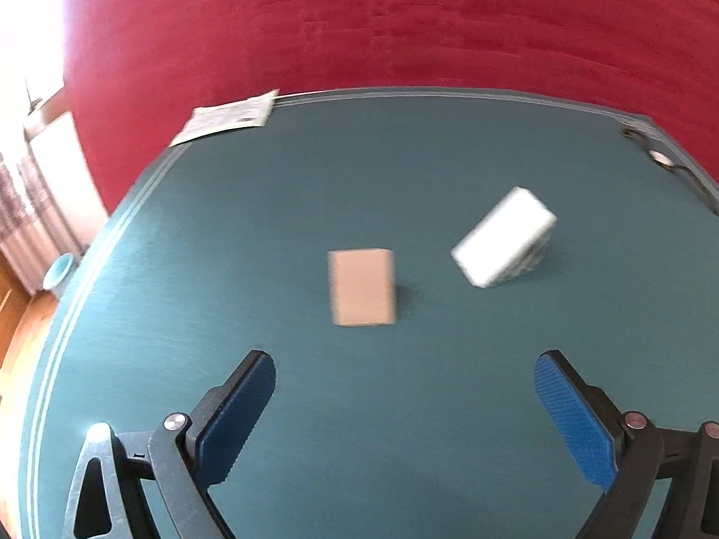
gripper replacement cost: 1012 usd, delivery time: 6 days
Q1. The tan wooden block at (361, 287) — how wide is it in reality in centimeters? Number only.
A1. 3.5

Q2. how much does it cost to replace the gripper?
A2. 1012 usd

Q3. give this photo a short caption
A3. gripper over a tabletop with two blocks

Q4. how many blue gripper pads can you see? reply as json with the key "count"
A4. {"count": 2}

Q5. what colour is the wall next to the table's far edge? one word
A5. red

